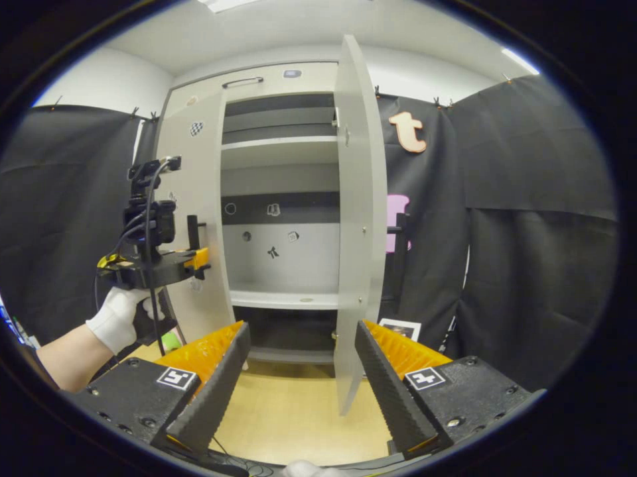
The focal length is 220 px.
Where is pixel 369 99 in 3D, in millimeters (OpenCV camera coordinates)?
(60, -171, 181)

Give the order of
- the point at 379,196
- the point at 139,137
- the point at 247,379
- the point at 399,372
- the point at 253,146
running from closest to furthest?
1. the point at 399,372
2. the point at 379,196
3. the point at 253,146
4. the point at 247,379
5. the point at 139,137

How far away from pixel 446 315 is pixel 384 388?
133.3 centimetres

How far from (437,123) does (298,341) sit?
140.8 centimetres

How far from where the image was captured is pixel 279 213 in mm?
772

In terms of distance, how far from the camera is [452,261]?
100.9cm

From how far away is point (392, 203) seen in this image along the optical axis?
981mm

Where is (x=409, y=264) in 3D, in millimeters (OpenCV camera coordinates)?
(470, 149, 1024)

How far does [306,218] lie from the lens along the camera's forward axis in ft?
2.533

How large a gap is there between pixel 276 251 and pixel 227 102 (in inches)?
23.96

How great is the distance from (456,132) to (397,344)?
133.6 cm

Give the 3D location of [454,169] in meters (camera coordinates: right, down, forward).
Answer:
(0.749, -0.429, 0.938)

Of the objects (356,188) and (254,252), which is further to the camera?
(254,252)

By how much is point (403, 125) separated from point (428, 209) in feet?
1.724

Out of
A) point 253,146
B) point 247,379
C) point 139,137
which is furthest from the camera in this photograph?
point 139,137

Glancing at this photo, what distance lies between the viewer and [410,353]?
9.3 cm

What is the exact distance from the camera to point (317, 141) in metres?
0.445

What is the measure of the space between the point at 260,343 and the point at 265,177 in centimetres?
69.2

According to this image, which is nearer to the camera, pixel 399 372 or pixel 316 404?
pixel 399 372

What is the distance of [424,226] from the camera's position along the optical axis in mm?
994

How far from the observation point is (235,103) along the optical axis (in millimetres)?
423

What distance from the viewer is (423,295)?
105.1 cm

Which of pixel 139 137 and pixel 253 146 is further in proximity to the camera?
pixel 139 137
